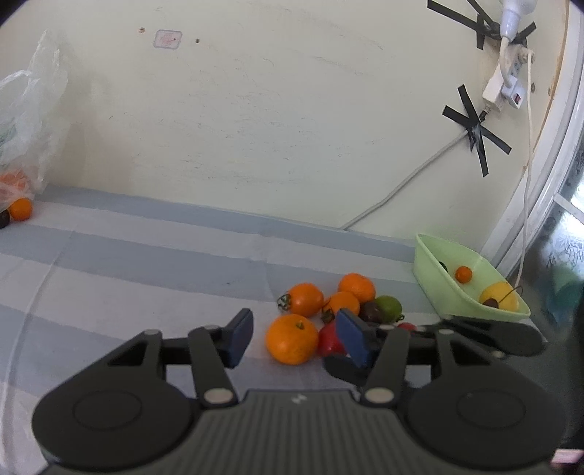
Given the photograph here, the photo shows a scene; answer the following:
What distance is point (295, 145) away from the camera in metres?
0.347

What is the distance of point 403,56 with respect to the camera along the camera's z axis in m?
0.290

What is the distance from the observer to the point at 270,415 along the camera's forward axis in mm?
50

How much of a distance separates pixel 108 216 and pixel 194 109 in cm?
16.5

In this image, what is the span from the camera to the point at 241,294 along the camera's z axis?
234 mm

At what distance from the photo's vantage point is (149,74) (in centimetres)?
24.1

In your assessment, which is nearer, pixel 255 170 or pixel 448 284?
pixel 448 284

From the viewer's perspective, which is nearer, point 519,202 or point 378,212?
point 378,212

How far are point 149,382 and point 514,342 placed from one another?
20.2 cm

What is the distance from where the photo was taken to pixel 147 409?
49 millimetres

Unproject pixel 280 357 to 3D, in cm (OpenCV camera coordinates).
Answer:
(-1.3, 7.1, 17.6)

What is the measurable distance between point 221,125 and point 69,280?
0.817 feet

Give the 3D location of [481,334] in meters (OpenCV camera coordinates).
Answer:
(0.126, 0.057, 0.151)

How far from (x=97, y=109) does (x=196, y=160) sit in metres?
0.163

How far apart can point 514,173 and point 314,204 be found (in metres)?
0.490

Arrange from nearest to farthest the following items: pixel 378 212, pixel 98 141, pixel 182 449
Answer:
1. pixel 182 449
2. pixel 98 141
3. pixel 378 212

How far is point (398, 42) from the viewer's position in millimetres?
276

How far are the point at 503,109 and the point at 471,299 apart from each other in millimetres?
407

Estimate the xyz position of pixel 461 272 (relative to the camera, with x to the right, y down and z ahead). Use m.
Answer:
(0.263, 0.033, 0.386)

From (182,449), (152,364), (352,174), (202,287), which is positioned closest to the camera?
(182,449)

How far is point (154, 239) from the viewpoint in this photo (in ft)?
0.841

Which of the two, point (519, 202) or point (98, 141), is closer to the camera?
point (98, 141)

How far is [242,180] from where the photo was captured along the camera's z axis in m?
0.359
